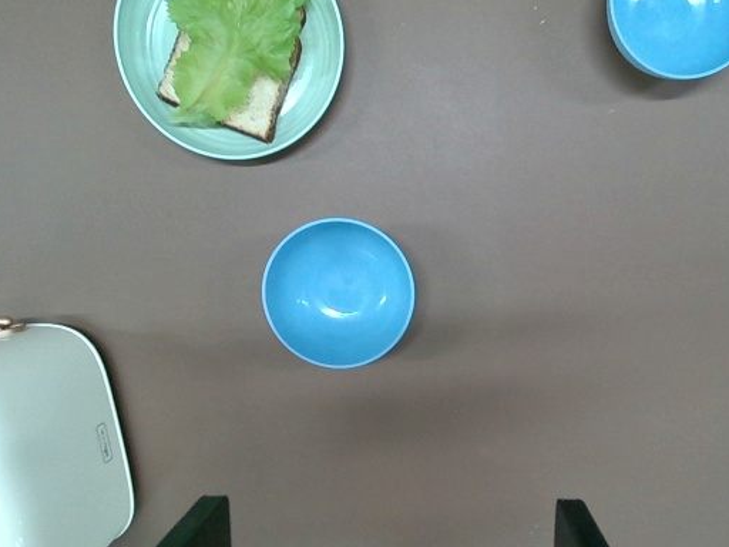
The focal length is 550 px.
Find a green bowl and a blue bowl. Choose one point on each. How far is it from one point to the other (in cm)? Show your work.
Green bowl: pixel (145, 32), depth ~ 48.8 cm
Blue bowl: pixel (338, 292), depth ~ 52.5 cm
Gap in the image plane ~ 28.5 cm
Depth gap = 52.5 - 48.8 = 3.7 cm
Distance = sqrt(gap in the image plane**2 + depth gap**2) = sqrt(28.5**2 + 3.7**2) = 28.7 cm
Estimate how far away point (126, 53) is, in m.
0.480
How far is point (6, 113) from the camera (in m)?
0.506
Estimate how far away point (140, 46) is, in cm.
48.7
